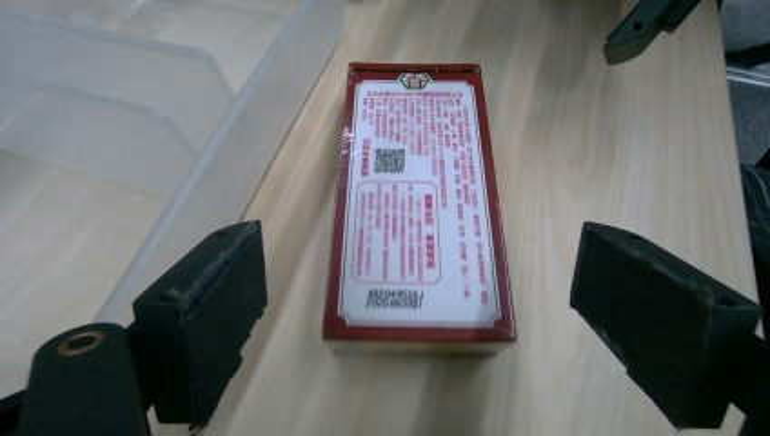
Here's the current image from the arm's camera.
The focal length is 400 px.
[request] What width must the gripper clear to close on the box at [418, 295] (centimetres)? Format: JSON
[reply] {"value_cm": 5.7}
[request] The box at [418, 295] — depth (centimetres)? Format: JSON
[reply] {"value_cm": 12.4}
